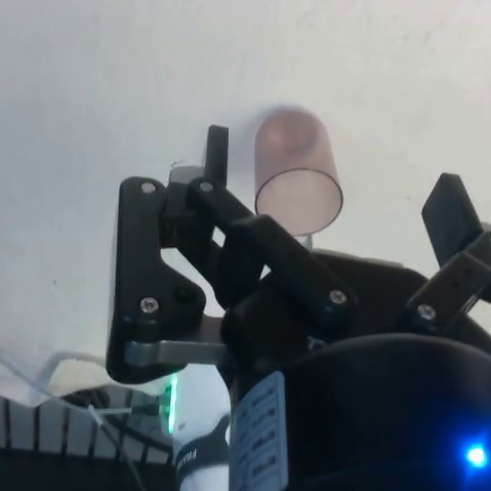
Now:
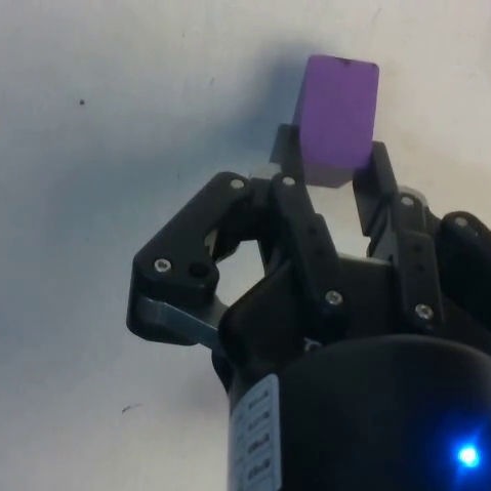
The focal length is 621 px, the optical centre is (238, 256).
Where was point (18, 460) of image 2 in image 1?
[95, 209]
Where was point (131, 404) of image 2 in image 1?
[178, 159]
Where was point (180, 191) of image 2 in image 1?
out of view
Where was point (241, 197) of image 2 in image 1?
moved
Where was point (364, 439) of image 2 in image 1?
on the gripper
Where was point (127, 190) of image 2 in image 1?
out of view
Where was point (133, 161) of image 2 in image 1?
out of view
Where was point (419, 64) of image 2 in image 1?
out of view
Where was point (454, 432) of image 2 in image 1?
on the gripper
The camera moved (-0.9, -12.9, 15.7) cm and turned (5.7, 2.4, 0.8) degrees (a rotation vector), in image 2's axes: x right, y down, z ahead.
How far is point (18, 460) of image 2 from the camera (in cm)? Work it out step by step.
Match in image 1: (95, 209)
Lens distortion: small
With the camera's turn undone = (95, 209) rotated by (-5.7, -2.4, -0.8) degrees = (67, 273)
Shift in y = 273 − 460 = -187 px
Pixels from centre = 273 − 256 = 17 px
Depth = (focal length × move down − pixels from centre × move ahead) ÷ shift = (621 × (-12.9) − 17 × 15.7) ÷ (-187) = (-8010.9 − 266.9) ÷ (-187) = -8277.8 ÷ (-187) = 44.3 cm
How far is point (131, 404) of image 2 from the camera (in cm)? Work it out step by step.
Match in image 1: (178, 159)
Lens distortion: small
With the camera's turn undone = (178, 159) rotated by (-5.7, -2.4, -0.8) degrees = (151, 222)
Shift in y = 222 − 404 = -182 px
Pixels from centre = 222 − 256 = -34 px
Depth = (focal length × move down − pixels from centre × move ahead) ÷ shift = (621 × (-12.9) − (-34) × 15.7) ÷ (-182) = (-8010.9 − (-533.8)) ÷ (-182) = -7477.1 ÷ (-182) = 41.1 cm
